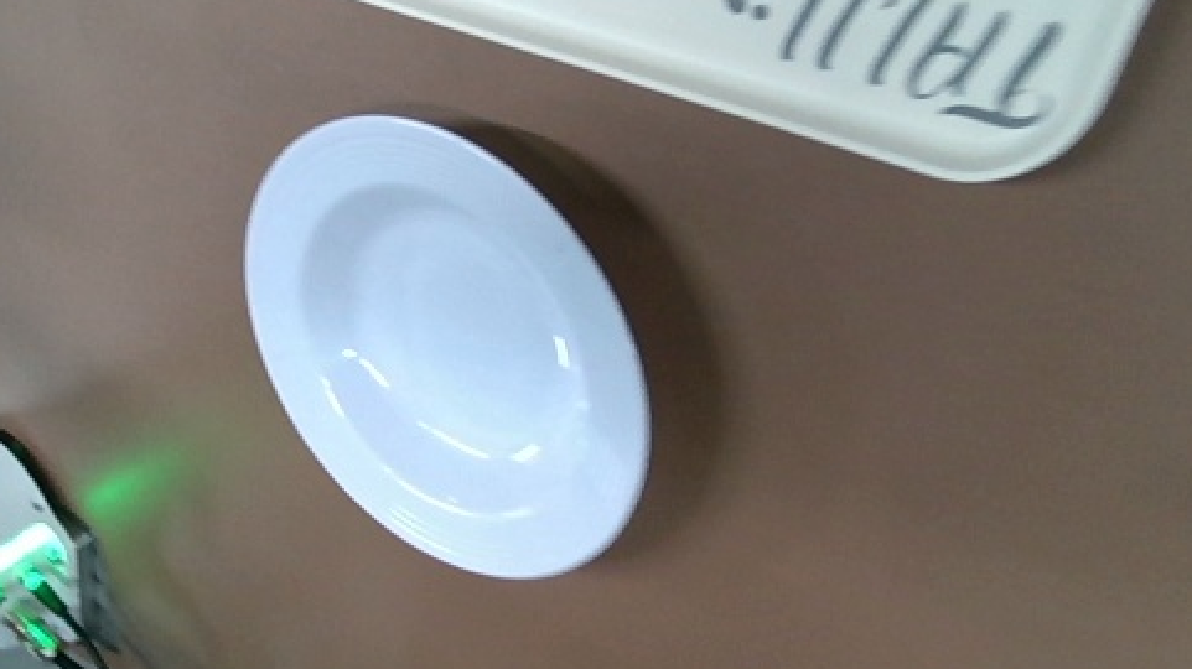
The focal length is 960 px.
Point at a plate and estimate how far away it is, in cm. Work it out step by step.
Location: (449, 348)
Endpoints: (295, 144), (601, 553)
Size in the image = sqrt((601 - 295)^2 + (553 - 144)^2) = 511 px
Physical size: about 21.7 cm
Depth = focal length * physical size / size in the image = 960 * 21.7 / 511 = 40.8 cm
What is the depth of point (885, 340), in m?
0.331
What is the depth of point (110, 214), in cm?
58.1
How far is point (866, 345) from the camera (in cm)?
33.6
